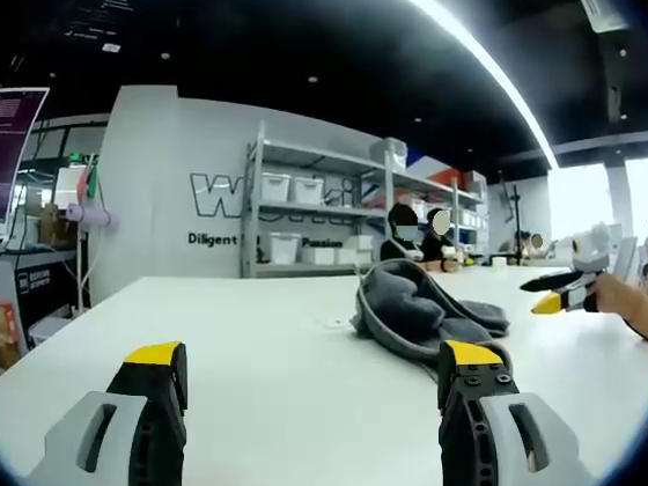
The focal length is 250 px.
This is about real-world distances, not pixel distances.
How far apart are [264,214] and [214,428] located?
8.504ft

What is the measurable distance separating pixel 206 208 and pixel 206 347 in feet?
7.730

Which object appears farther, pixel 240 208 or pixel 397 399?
pixel 240 208

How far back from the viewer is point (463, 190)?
4393 millimetres

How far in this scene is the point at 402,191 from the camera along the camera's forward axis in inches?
142.84

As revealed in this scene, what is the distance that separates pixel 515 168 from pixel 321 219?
486.2 centimetres

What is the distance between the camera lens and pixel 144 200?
1.894 m

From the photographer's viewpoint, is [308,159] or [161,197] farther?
[308,159]

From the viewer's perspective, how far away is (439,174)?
414.4 cm

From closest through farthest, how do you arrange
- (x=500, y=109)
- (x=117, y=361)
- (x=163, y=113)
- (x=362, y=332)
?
(x=117, y=361), (x=362, y=332), (x=163, y=113), (x=500, y=109)

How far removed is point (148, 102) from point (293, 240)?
2218 mm

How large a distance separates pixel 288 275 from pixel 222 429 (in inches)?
101.97

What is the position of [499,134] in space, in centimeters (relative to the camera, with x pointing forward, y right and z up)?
(310.0, 303.4, 181.0)

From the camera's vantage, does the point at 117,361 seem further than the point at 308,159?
No

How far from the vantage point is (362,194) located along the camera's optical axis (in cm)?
324.5

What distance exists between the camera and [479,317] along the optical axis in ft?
1.040

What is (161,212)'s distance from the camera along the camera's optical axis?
2.052 metres

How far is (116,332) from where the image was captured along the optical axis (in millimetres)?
245

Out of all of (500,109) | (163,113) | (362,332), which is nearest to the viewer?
(362,332)

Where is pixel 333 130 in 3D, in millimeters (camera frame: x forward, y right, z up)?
(3071, 146, 1519)

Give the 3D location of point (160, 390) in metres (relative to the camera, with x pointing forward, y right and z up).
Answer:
(0.064, -0.060, -0.056)

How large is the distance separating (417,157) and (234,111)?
301.4cm

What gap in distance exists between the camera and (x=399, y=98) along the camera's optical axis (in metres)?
2.617
